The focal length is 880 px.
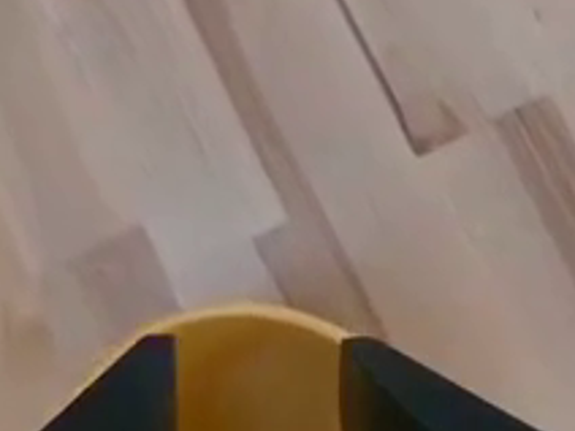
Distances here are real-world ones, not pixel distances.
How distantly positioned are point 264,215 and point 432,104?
0.063 m

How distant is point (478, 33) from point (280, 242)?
8.9 centimetres

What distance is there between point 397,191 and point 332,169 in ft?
0.070

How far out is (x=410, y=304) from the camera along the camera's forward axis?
278 mm

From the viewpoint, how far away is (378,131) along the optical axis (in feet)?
0.926

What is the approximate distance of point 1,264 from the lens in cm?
29.4

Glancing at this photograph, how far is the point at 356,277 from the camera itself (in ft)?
0.920

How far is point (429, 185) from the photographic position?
279 mm

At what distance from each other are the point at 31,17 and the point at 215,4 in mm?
65

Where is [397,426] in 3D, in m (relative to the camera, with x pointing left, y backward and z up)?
(-0.011, -0.090, -0.021)

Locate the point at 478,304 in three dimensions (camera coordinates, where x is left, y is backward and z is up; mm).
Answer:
(-57, -276, -27)

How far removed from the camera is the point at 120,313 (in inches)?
11.35

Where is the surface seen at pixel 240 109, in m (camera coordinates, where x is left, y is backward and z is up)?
(0.016, -0.288, 0.034)

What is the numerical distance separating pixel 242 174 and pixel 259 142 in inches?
0.46

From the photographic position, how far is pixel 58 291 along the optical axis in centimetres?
29.1

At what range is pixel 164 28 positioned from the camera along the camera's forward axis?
0.958 feet

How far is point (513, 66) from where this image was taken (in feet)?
0.914

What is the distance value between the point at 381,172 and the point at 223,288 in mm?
62
